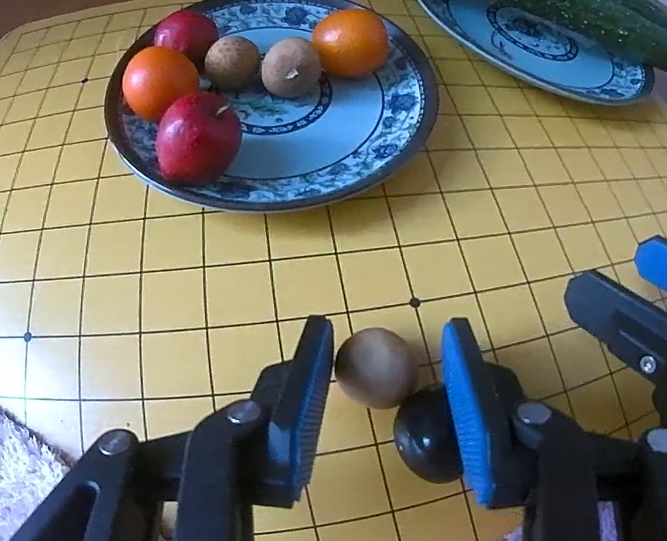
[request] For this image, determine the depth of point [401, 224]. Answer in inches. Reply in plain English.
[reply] Point [401, 224] has a depth from the camera of 6.4 inches.
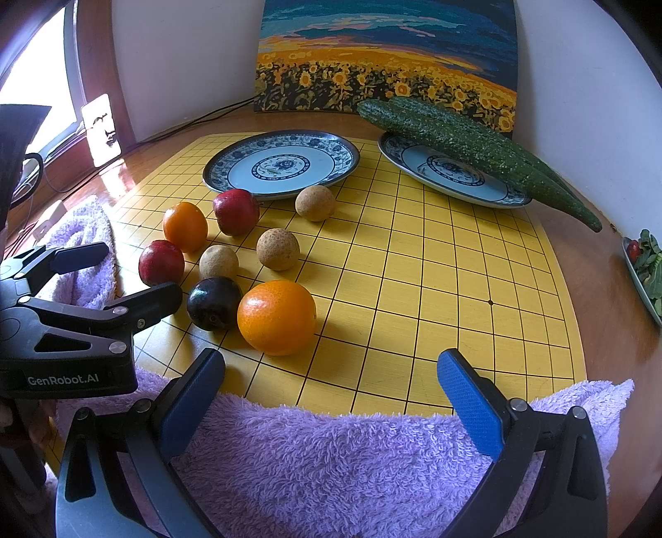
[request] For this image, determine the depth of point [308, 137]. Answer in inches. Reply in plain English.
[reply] Point [308, 137] has a depth from the camera of 10.3 inches.
